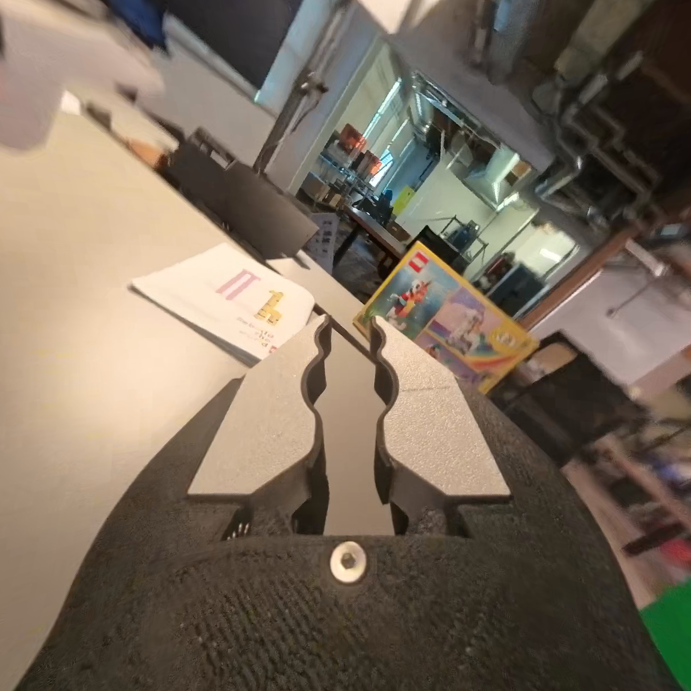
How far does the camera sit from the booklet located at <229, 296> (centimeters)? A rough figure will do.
29 centimeters
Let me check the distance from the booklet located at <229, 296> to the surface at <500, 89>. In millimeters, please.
5306 millimeters
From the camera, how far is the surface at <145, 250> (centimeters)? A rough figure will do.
27 centimeters
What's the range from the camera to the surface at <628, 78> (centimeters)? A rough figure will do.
295 centimeters
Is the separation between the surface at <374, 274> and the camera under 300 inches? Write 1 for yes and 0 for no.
1
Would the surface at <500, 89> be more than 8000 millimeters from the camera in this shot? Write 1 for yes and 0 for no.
0
